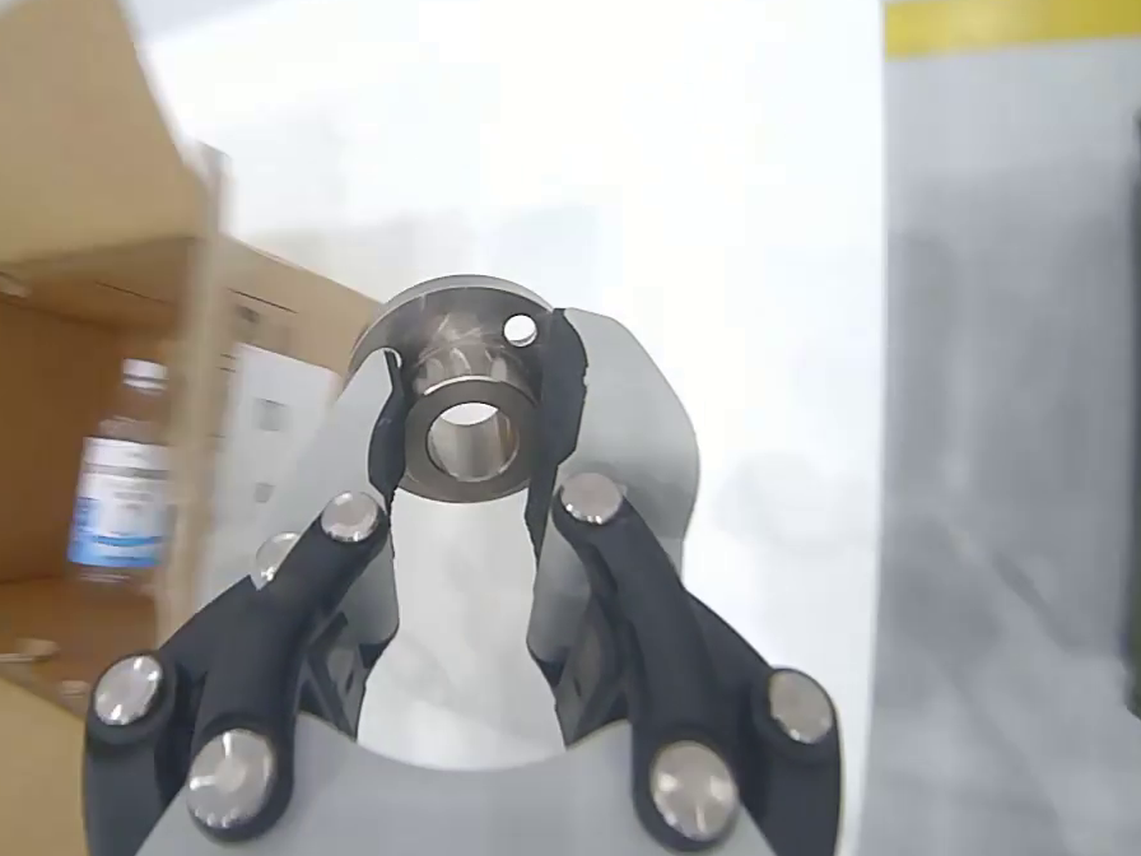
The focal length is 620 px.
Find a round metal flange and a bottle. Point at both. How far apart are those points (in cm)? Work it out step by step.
Round metal flange: pixel (464, 339), depth ~ 12.8 cm
Bottle: pixel (119, 530), depth ~ 43.2 cm
Difference in the image plane ~ 28.0 cm
Depth difference = 43.2 - 12.8 = 30.4 cm
Total distance = sqrt(difference in the image plane**2 + depth difference**2) = sqrt(28.0**2 + 30.4**2) = 41.3 cm
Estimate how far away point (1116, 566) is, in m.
0.672
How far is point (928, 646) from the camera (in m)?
0.745
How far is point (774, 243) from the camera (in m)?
0.325
